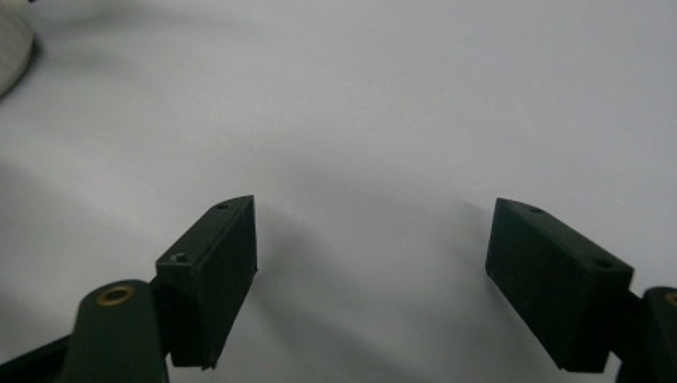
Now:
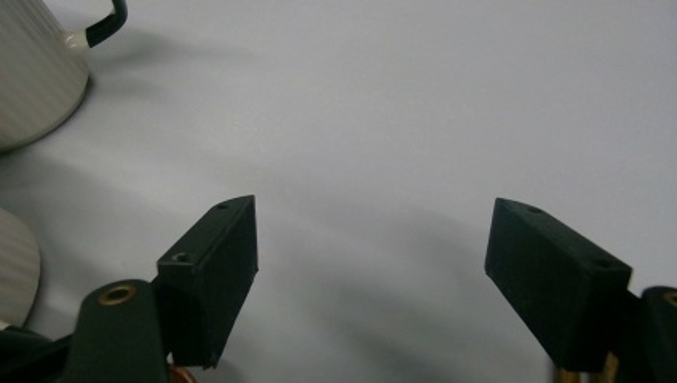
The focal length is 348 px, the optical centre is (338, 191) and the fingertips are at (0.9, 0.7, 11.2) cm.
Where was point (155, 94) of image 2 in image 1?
[122, 70]
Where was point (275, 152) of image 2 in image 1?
[270, 150]
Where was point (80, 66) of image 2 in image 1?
[21, 27]
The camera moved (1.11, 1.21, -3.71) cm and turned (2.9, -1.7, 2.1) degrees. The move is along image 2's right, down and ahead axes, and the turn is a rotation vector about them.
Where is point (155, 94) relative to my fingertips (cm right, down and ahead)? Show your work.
Match in image 1: (122, 70)
Lens distortion: small
Corrected for the turn = (122, 70) rotated by (-2.9, 1.7, -2.1) degrees = (135, 99)
Parallax in x = 135 − 155 = -20 px
Pixels from centre = 135 − 338 = -203 px
Depth = (focal length × move right − pixels from centre × move ahead) / parallax = (348 × 1.11 − (-203) × (-3.71)) / (-20) = (386.28 − 753.13) / (-20) = -366.85 / (-20) = 18.3 cm
Right of the camera = (x − centre x) × depth / focal length = (155 − 338) × 18.3 / 348 = -9.6 cm
Down from the camera = (y − centre y) × depth / focal length = (94 − 191) × 18.3 / 348 = -5.1 cm
Offset = (right, down, depth) − fingertips = (-9.6, -5.1, 18.3) − (0.9, 0.7, 11.2) = (-10.5, -5.8, 7.1) cm
Between the fingers? no
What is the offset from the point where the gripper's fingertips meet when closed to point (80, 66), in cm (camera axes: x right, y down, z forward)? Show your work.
Match in image 1: (21, 27)
Lens distortion: small
Corrected for the turn = (21, 27) rotated by (-2.9, 1.7, -2.1) degrees = (41, 63)
Parallax in x = 41 − 80 = -39 px
Pixels from centre = 41 − 338 = -297 px
Depth = (focal length × move right − pixels from centre × move ahead) / parallax = (348 × 1.11 − (-297) × (-3.71)) / (-39) = (386.28 − 1101.87) / (-39) = -715.59 / (-39) = 18.3 cm
Right of the camera ≈ -13.7 cm
Down from the camera ≈ -6.7 cm
Offset = (right, down, depth) − fingertips = (-13.7, -6.7, 18.3) − (0.9, 0.7, 11.2) = (-14.6, -7.4, 7.1) cm
Between the fingers? no
